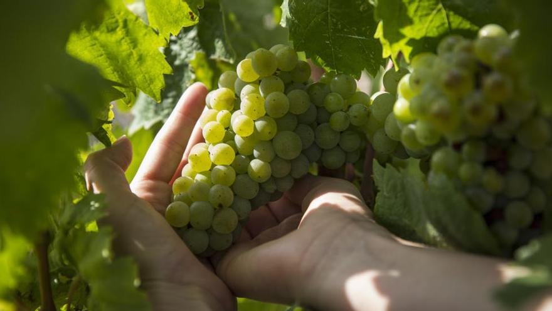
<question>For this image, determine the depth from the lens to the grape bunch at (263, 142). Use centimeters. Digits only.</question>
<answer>59.8</answer>
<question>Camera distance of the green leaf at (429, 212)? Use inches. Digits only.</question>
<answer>19.3</answer>
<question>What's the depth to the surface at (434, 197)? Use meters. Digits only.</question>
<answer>0.483</answer>
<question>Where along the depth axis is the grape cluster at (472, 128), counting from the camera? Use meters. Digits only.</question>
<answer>0.463</answer>
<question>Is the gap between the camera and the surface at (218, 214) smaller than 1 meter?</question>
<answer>Yes.</answer>
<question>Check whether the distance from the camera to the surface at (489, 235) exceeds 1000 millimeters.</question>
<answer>No.</answer>
